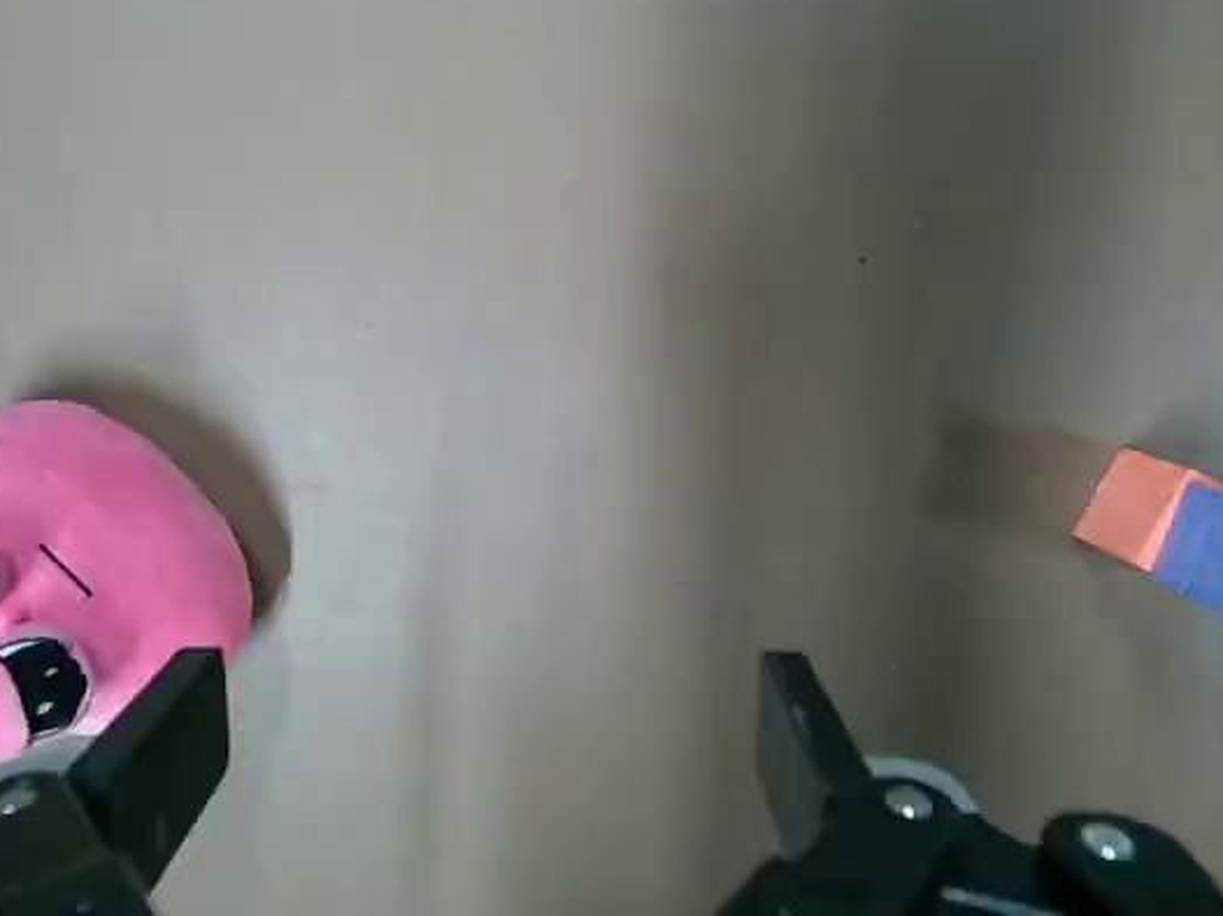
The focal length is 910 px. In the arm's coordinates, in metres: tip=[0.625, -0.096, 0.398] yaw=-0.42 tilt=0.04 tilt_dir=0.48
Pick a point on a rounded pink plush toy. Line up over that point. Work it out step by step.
Rounded pink plush toy: at (63, 561)
Going straight down, the gripper lands at: (527, 390)
Gap right in the image ≈ -0.225 m
Gap up in the image ≈ -0.068 m
Image right, in the arm's axes = (cos(yaw), sin(yaw)) = (cos(-0.42), sin(-0.42)) = (0.913, -0.408)
Image up, in the arm's axes = (-sin(yaw), cos(yaw)) = (0.408, 0.913)
Move = gap right × image right + gap up × image up = -0.225 × (0.913, -0.408) + (-0.068) × (0.408, 0.913) = (-0.233, 0.030) m
Goal = tip + move = (0.625, -0.096) + (-0.233, 0.030) = (0.392, -0.066) m
Length of the move = √((-0.233)² + 0.030²) = 0.235 m
Lined up before the move (within 0.02 m)? 0.235 ≥ 0.02, so no
